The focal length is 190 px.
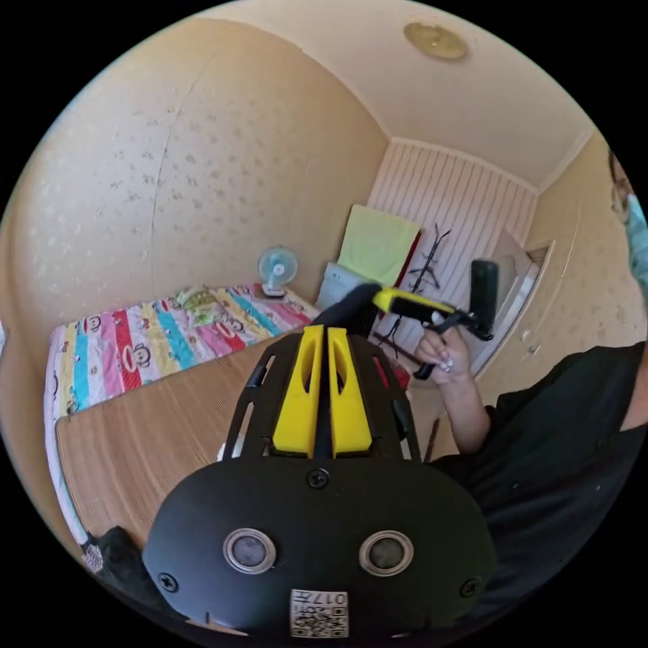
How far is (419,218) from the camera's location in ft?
7.396

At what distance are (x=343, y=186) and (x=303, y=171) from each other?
75.1cm

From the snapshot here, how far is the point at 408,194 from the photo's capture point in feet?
7.291

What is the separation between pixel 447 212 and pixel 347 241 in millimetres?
1549

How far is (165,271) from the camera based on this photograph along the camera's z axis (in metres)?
1.121

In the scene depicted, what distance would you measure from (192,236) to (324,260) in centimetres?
192.5

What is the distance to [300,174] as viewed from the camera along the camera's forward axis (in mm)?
1536

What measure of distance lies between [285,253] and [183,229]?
0.903 m

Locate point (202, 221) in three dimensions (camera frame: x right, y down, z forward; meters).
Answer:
(-0.976, -0.855, 1.158)

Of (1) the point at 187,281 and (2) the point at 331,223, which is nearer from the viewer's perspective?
(1) the point at 187,281

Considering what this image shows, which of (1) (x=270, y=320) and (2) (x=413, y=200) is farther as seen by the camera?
(2) (x=413, y=200)

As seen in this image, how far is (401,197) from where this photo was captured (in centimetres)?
229.2

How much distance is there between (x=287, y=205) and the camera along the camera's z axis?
168.7 centimetres

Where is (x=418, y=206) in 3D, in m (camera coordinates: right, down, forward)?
(1.310, -1.792, 2.210)

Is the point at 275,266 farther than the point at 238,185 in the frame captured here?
Yes

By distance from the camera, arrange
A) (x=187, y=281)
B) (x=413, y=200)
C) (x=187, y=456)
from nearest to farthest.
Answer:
(x=187, y=456), (x=187, y=281), (x=413, y=200)

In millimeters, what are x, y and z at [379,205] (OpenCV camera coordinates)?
(794, -1918, 2488)

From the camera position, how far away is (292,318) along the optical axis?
65.35 inches

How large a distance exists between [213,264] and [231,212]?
489mm

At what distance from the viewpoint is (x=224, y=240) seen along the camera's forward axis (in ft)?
4.645

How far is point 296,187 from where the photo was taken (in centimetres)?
162.5

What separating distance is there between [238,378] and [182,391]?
1.049 feet

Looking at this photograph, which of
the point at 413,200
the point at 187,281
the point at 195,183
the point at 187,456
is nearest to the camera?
the point at 187,456
